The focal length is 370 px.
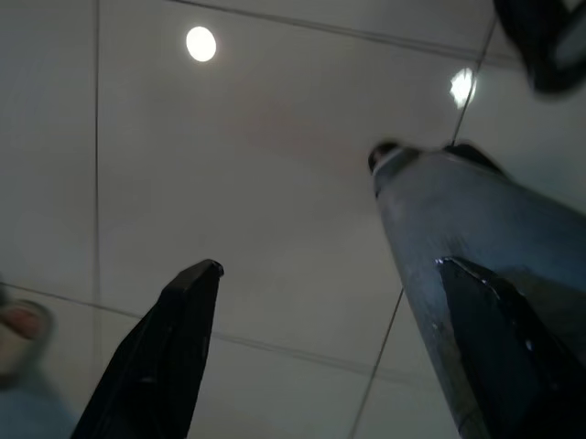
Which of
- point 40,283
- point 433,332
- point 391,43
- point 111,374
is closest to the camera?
point 111,374

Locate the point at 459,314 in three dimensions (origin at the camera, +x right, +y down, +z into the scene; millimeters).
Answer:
(43, 26, 99)

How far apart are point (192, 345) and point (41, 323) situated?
0.98 meters

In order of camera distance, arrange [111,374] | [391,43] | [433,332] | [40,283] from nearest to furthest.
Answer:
[111,374] < [433,332] < [391,43] < [40,283]

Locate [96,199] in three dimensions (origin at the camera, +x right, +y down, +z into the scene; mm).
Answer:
(-397, -37, 737)

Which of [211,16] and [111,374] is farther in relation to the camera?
[211,16]

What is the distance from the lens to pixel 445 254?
12.5 cm

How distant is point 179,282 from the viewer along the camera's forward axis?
9.0cm

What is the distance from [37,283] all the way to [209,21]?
68.3 cm

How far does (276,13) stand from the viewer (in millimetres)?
578

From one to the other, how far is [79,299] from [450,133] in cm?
83.3

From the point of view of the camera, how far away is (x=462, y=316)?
96 millimetres

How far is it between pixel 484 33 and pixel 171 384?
2.127 ft

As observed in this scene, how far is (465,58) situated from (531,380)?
615 millimetres

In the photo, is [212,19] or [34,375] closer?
[212,19]

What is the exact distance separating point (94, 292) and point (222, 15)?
62.6 cm

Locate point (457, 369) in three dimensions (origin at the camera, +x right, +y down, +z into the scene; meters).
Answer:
(0.047, 0.045, 0.109)

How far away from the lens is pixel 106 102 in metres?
0.67

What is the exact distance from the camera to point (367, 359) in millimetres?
770

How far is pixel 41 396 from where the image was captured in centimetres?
92.9

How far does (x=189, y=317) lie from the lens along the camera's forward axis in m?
0.09

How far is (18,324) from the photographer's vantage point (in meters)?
0.86

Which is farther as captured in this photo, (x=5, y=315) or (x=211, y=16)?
(x=5, y=315)
